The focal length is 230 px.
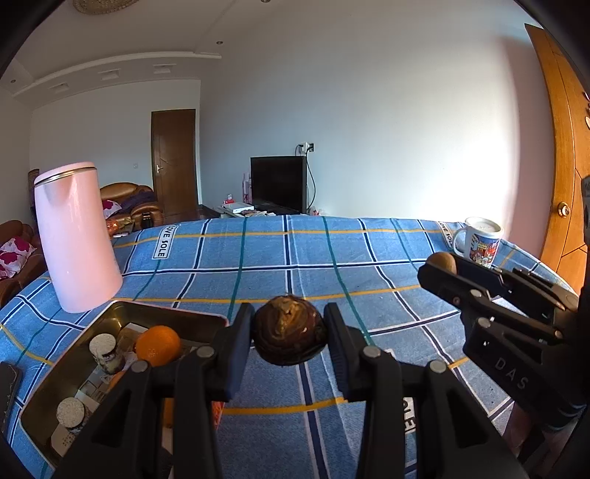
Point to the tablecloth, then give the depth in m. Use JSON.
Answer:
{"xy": [295, 265], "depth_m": 0.367}

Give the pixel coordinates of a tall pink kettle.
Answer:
(76,236)

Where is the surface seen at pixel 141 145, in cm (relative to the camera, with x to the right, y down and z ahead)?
(-260.8, -189.3, 303.9)

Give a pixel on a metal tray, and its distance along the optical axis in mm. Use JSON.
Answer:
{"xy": [118, 317], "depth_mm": 199}

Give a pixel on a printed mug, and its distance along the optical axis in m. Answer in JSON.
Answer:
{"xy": [479, 241], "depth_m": 0.334}

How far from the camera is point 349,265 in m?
0.37

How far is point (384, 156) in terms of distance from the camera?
1201mm

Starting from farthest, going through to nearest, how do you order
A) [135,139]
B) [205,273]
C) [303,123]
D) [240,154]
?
[135,139]
[240,154]
[303,123]
[205,273]

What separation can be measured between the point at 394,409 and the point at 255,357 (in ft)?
0.58

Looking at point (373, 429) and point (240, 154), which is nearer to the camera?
point (373, 429)

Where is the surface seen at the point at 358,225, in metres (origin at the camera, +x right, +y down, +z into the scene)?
(0.139, -0.053, 0.435)

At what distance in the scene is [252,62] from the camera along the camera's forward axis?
1911mm

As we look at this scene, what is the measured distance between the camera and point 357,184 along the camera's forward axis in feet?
4.65

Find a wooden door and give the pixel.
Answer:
(564,177)

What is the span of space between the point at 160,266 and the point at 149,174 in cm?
401.6

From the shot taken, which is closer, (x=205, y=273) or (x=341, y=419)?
(x=341, y=419)

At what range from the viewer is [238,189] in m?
2.82

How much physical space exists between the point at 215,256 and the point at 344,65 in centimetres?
162.3

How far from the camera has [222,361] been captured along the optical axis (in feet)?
0.24

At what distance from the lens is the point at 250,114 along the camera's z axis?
2.19 metres

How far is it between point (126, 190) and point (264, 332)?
3870mm

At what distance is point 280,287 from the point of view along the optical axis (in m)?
0.32
